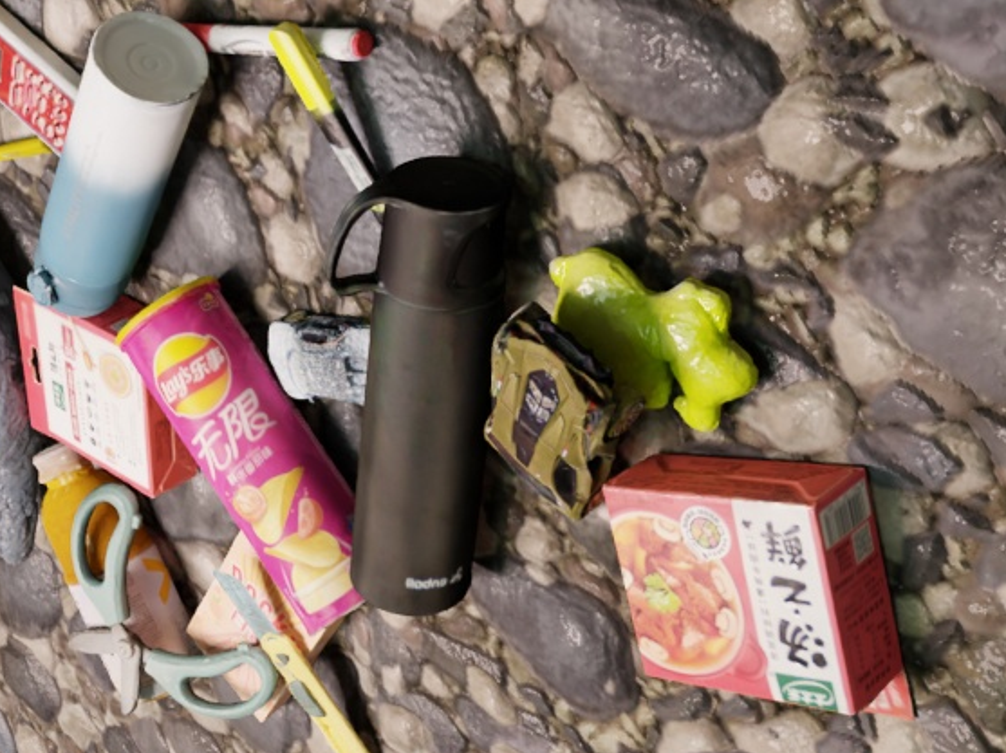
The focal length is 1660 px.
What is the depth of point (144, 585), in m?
1.127
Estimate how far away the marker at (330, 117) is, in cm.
83.7
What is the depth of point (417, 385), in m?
0.810
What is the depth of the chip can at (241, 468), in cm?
97.1
